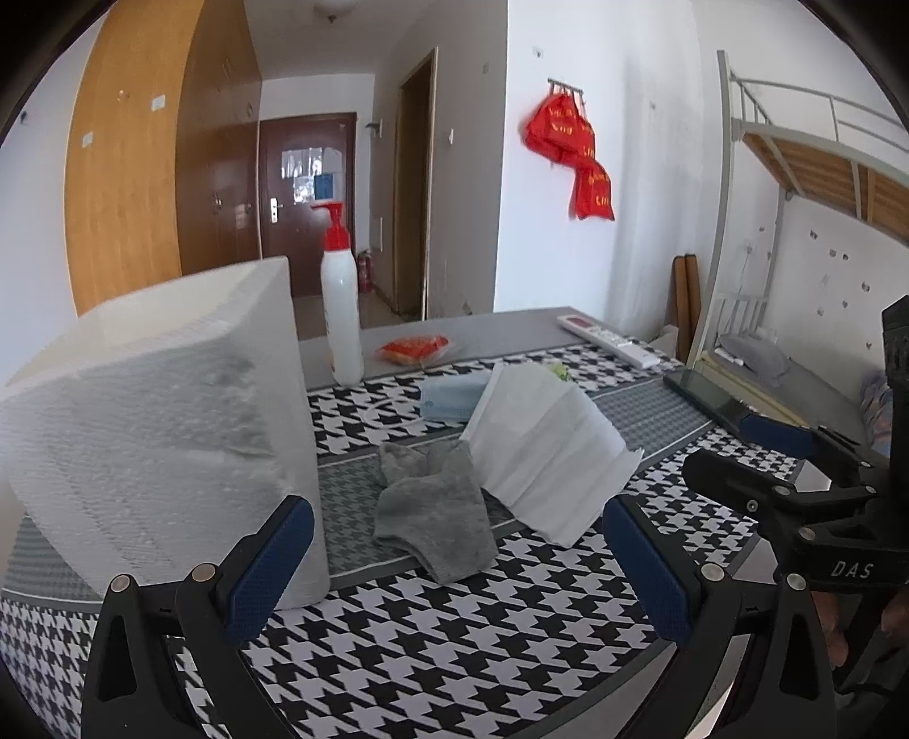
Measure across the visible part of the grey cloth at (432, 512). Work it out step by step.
True size ≈ 7.1 cm
Endpoints: (375, 515), (486, 510)
Size in the image = √((486 - 375)² + (515 - 510)²) = 111 px
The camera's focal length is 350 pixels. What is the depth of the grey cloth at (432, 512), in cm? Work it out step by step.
Distance from the camera = focal length · true size / size in the image = 350 · 7.1 / 111 = 22.4 cm
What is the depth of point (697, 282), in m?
1.867
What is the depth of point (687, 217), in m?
1.688
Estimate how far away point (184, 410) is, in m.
0.088
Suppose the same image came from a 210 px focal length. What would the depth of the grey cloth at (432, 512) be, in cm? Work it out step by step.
Distance from the camera = focal length · true size / size in the image = 210 · 7.1 / 111 = 13.4 cm
